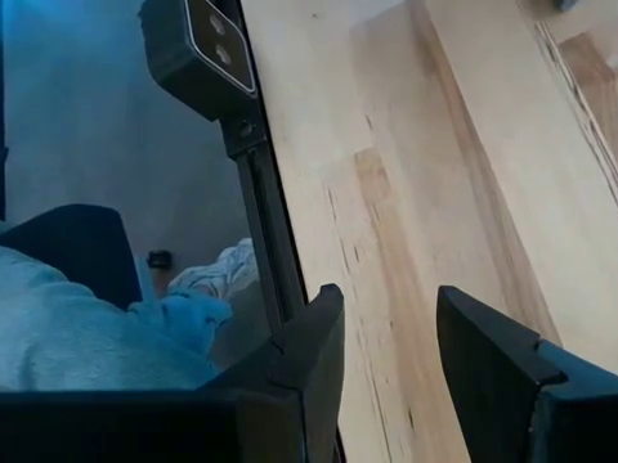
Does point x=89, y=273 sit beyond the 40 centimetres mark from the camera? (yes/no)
yes
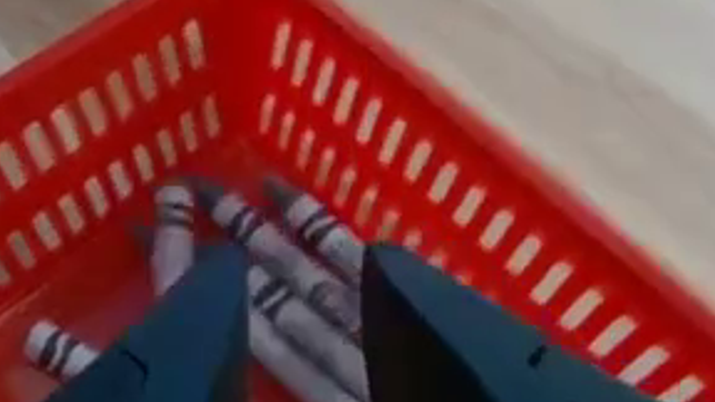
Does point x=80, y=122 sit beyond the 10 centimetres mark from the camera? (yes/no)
yes
